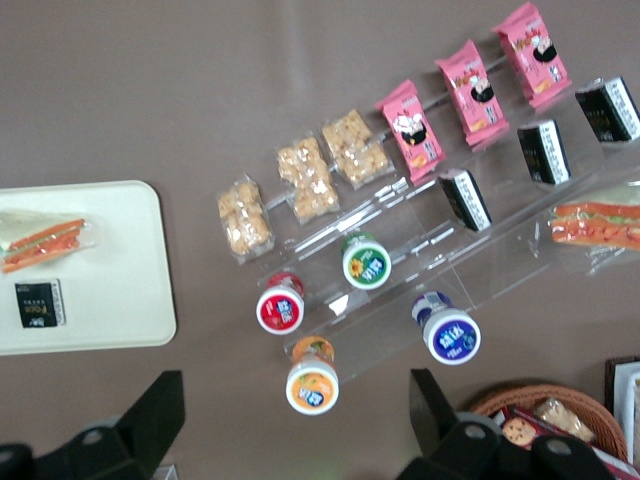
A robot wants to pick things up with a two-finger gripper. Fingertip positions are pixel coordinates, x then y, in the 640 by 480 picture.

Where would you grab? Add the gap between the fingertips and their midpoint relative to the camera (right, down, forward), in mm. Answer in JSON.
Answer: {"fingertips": [[336, 273], [392, 246]], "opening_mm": 75, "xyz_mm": [48, 23, 467]}

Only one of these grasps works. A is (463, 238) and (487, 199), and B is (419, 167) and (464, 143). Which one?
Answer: A

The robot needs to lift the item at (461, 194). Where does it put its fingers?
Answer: [[435, 181], [491, 212]]

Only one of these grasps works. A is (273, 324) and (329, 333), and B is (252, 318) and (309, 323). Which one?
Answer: B

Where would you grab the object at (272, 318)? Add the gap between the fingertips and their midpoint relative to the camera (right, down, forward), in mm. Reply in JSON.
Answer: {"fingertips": [[253, 294], [311, 311]], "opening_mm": 74, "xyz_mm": [-51, 77, 476]}

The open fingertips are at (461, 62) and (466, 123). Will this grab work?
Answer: No

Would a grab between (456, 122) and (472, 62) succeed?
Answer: No

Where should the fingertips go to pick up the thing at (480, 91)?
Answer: [[440, 115], [494, 86]]

